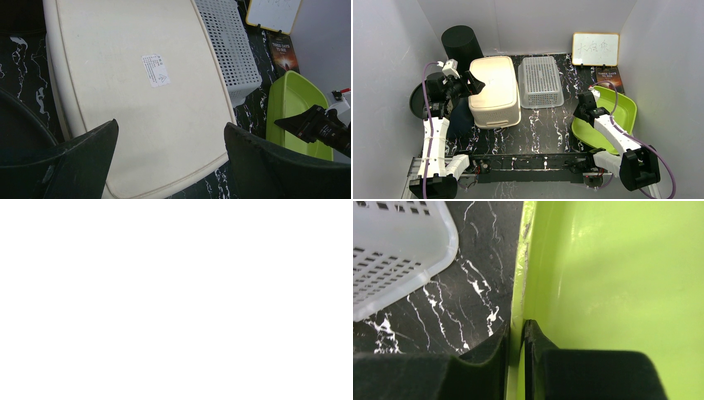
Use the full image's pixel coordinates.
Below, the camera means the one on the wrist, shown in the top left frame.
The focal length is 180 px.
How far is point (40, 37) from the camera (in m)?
0.365
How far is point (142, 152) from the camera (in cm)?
21.5
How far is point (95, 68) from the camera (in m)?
0.213
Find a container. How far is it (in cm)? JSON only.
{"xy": [137, 116], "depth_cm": 22.3}
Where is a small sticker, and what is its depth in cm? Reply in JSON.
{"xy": [155, 70], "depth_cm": 25.2}
